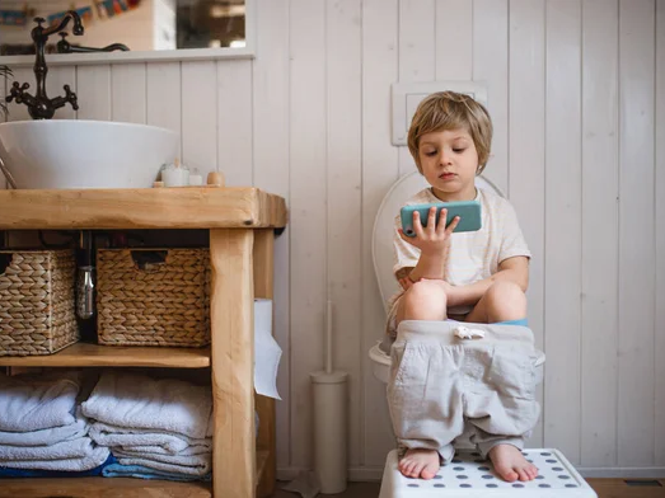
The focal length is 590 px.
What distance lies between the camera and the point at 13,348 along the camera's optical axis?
52.0 inches

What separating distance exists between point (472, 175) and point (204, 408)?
0.80 meters

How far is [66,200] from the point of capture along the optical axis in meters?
1.23

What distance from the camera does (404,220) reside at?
114 cm

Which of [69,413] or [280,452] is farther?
[280,452]

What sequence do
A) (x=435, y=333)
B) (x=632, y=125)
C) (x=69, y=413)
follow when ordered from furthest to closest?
(x=632, y=125)
(x=69, y=413)
(x=435, y=333)

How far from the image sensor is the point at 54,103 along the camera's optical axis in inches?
62.8

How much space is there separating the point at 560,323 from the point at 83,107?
1507 mm

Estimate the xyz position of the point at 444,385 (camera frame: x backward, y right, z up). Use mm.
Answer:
(-1052, 199, -243)

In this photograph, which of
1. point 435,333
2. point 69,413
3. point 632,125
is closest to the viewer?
point 435,333

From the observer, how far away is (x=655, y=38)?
1.62 m

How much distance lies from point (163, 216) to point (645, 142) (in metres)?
1.30

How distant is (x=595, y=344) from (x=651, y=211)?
401 millimetres

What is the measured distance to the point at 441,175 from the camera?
126 centimetres

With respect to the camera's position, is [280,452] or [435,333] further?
[280,452]

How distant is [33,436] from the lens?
1330mm

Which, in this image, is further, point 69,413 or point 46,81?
point 46,81

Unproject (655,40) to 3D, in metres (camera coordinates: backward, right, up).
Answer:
(-1.62, 0.89, 0.57)

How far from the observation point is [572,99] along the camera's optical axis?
5.38 feet

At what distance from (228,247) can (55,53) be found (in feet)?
3.09

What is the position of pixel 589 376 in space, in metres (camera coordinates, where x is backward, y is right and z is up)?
(-1.66, 0.72, -0.36)

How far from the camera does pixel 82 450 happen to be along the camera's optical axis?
132cm

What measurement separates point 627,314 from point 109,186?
140cm
